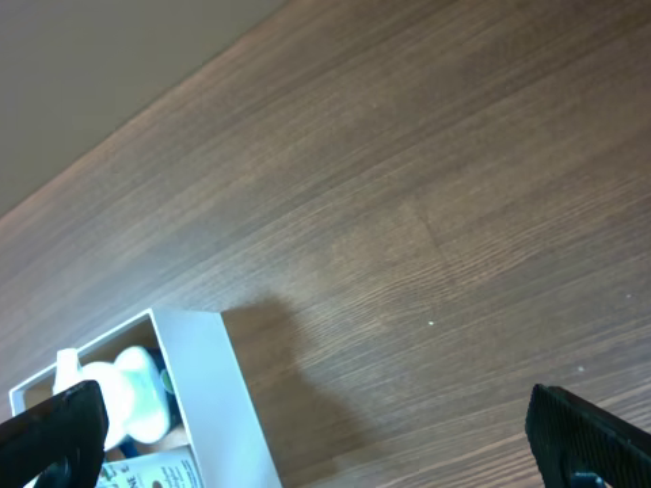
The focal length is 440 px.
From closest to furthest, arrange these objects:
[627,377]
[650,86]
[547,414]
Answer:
[547,414] < [627,377] < [650,86]

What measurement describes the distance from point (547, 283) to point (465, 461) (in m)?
0.160

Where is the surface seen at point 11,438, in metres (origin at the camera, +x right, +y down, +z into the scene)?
(-0.048, 0.030, 0.067)

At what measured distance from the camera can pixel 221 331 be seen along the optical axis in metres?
0.453

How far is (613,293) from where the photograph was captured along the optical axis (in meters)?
0.342

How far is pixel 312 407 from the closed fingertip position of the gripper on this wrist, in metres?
0.340

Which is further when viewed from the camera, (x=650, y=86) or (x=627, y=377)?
(x=650, y=86)

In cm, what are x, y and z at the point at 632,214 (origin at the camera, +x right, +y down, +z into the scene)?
(24.5, -2.3, 34.6)

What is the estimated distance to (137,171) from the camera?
55.0 cm

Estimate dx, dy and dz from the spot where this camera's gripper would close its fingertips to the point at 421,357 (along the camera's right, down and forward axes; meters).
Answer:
(0.084, 0.065, 0.291)

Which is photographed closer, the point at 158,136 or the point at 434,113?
the point at 434,113

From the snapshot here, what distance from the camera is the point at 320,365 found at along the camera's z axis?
417mm

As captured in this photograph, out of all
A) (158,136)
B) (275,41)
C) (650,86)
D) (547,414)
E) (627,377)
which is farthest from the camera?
(158,136)

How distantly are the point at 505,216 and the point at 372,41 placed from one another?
23.2 cm

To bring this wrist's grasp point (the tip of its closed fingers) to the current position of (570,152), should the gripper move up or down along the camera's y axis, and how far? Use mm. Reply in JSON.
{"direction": "up", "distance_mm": 113}

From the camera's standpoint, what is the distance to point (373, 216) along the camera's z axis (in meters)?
0.426

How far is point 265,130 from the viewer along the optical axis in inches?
19.31

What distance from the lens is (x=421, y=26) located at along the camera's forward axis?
44.5 cm

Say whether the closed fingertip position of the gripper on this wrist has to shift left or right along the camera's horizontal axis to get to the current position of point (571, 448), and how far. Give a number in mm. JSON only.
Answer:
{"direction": "right", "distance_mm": 45}

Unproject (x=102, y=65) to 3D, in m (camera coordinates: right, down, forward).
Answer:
(-0.247, -0.198, 0.485)

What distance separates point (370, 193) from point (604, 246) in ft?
0.668

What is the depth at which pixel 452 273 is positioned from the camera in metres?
0.389

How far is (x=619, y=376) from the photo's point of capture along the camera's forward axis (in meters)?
0.330

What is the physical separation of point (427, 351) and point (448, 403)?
0.045 metres

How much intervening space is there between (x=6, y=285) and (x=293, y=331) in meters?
0.441

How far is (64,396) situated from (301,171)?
39.7 cm

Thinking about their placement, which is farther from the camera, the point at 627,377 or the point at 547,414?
the point at 627,377
